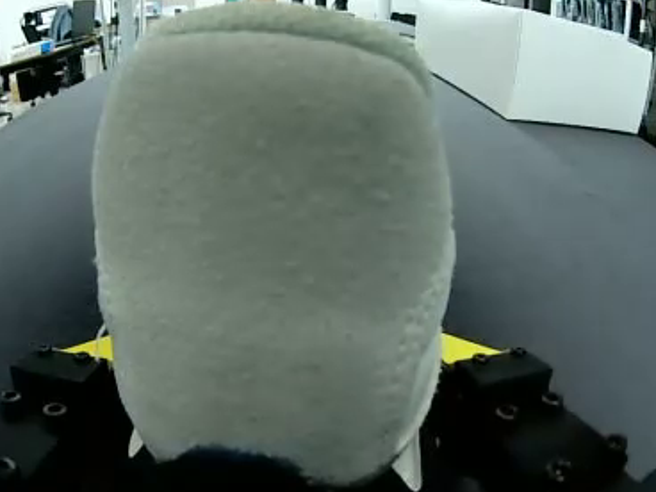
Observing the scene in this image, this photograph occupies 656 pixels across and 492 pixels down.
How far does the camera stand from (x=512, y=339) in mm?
152

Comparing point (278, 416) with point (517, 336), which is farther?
point (517, 336)

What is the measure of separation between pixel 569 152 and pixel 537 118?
3.68 inches

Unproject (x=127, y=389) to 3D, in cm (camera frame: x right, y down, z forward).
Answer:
(-3.8, 3.0, 6.2)

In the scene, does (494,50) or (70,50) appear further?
(70,50)

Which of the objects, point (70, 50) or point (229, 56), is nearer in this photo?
point (229, 56)

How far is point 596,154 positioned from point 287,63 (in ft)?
1.48

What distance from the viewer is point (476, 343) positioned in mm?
151

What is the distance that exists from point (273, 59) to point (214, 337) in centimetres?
4.2

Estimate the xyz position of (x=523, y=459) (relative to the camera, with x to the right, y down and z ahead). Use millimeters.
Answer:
(36, 39, 52)

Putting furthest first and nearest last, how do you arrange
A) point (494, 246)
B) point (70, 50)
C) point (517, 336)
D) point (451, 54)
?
1. point (70, 50)
2. point (451, 54)
3. point (494, 246)
4. point (517, 336)

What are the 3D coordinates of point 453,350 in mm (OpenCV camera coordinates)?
(35, 30, 98)

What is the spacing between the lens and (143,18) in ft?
5.38

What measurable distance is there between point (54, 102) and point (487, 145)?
607 millimetres

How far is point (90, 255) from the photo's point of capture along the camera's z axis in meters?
0.18

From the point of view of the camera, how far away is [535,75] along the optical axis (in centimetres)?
37.6

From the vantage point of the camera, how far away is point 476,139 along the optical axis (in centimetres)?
34.9

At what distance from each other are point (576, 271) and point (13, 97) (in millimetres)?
5226

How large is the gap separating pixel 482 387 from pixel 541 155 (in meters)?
0.34

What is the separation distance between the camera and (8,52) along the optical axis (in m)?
2.89

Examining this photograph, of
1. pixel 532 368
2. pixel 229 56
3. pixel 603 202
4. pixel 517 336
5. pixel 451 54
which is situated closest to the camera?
pixel 229 56

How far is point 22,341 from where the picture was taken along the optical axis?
0.405 ft

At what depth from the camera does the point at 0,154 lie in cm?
28.1
